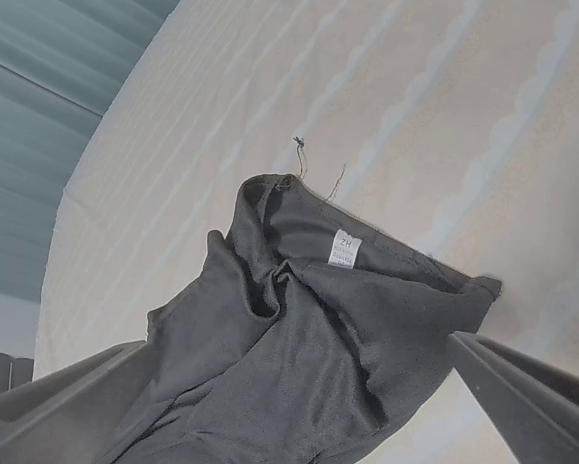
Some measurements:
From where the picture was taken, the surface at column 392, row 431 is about 6.2 inches away.
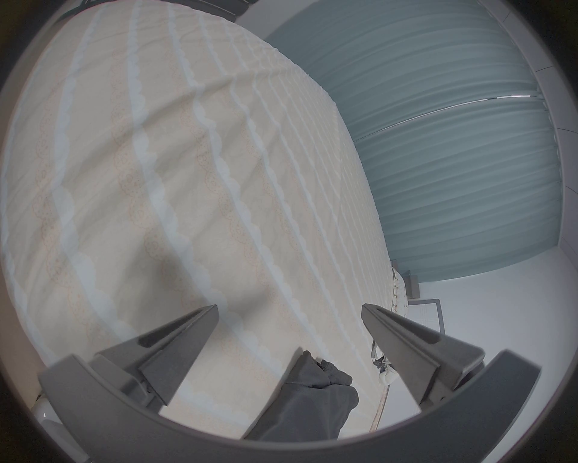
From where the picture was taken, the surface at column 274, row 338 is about 6.6 inches away.
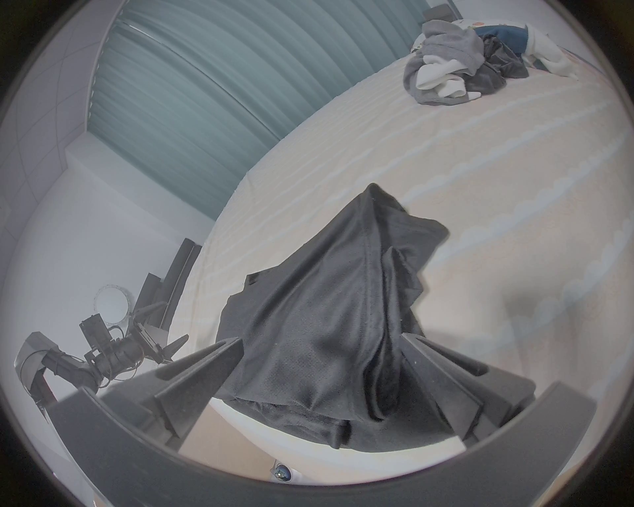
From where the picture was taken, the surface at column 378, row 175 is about 8.7 inches away.
